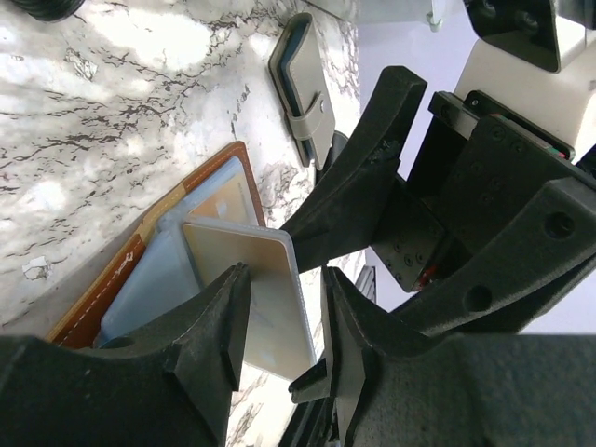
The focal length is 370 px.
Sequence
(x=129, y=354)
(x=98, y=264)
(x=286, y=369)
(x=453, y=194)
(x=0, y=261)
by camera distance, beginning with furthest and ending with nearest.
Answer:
(x=286, y=369)
(x=453, y=194)
(x=98, y=264)
(x=0, y=261)
(x=129, y=354)

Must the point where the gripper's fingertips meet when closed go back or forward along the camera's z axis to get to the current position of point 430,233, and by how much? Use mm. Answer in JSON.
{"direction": "forward", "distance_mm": 20}

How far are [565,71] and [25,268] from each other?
0.183 m

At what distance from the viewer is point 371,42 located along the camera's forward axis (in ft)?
1.847

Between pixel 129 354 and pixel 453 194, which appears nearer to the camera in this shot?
pixel 129 354

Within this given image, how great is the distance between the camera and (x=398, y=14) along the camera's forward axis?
0.383 m

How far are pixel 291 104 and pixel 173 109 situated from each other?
0.418ft

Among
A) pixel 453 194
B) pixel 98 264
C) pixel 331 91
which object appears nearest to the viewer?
pixel 98 264

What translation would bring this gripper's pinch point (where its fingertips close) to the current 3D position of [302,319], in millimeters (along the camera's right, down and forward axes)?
(7, 20, 4)

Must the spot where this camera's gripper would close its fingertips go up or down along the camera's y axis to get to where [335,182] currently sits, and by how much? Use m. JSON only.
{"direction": "up", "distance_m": 0.040}

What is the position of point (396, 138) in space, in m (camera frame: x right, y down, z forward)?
(0.042, -0.040, 0.163)

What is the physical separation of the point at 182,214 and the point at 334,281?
8.2cm

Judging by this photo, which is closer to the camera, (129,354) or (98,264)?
(129,354)

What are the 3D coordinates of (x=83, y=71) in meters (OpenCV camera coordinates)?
(-0.074, -0.053, 0.123)

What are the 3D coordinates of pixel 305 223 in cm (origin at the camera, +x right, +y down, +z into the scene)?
(0.2, -0.2, 17.2)

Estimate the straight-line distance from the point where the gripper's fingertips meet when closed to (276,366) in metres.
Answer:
0.059

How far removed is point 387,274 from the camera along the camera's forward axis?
68.8cm

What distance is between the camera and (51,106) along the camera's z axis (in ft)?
0.371

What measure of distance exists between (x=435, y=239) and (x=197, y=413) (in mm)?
128

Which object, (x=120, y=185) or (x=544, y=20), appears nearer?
(x=544, y=20)

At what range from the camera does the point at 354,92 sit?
523 mm

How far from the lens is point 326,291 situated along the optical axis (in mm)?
126

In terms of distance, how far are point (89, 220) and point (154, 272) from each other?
3.0 centimetres

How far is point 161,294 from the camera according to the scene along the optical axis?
0.482ft

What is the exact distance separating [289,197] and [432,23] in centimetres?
23.8

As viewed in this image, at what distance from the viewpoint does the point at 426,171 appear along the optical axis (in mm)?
178

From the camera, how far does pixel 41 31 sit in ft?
0.360
